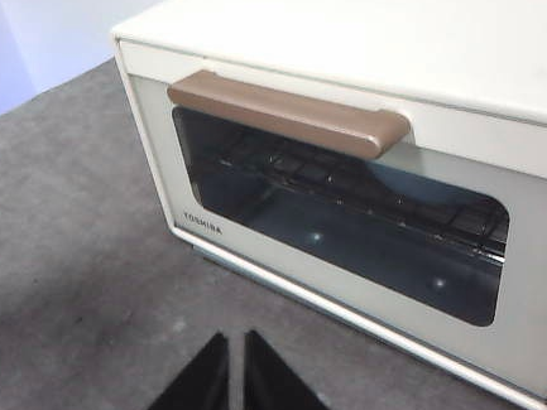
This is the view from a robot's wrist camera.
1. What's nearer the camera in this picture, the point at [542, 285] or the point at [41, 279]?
point at [542, 285]
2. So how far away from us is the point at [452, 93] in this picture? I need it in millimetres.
241
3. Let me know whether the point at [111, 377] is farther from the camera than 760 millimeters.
no
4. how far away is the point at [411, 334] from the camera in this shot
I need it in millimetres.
351
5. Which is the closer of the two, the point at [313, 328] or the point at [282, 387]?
point at [282, 387]
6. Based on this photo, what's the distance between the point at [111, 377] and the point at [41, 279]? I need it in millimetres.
141
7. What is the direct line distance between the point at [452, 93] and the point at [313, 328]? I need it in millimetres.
222
